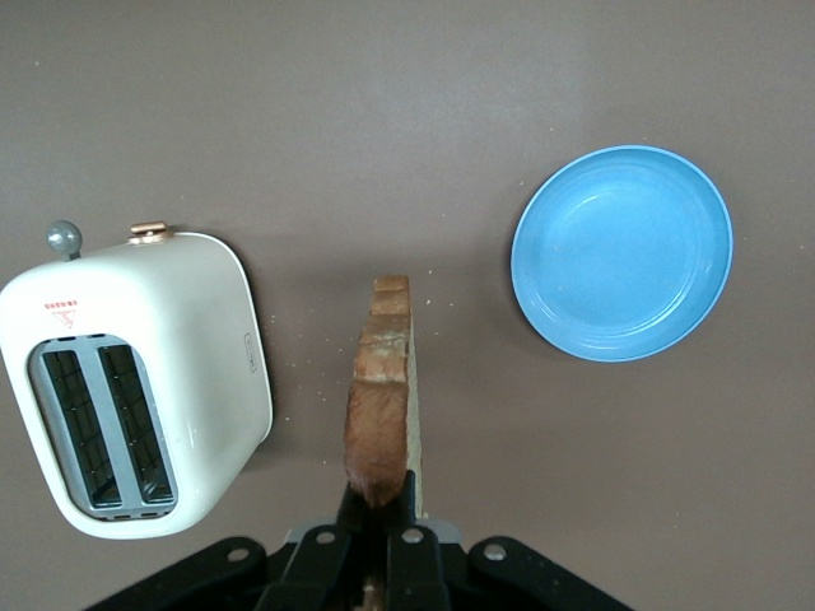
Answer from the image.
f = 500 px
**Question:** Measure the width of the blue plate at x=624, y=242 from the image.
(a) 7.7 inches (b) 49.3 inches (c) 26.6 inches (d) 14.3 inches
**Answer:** (a)

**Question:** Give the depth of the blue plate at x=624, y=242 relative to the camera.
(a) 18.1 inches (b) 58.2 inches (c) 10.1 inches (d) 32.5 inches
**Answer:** (a)

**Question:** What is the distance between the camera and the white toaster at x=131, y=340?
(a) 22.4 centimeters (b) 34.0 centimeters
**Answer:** (b)

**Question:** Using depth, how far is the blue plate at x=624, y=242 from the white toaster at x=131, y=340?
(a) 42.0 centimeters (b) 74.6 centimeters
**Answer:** (a)

